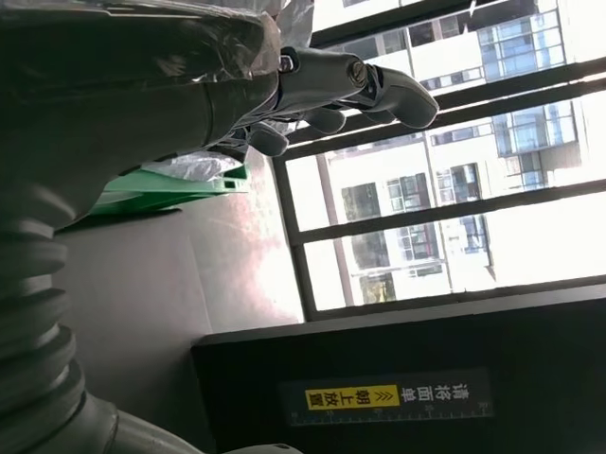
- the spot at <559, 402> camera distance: 33.0 cm
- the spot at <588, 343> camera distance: 32.0 cm
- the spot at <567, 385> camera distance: 32.7 cm
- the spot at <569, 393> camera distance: 32.7 cm
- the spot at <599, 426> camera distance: 32.1 cm
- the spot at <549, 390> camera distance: 33.2 cm
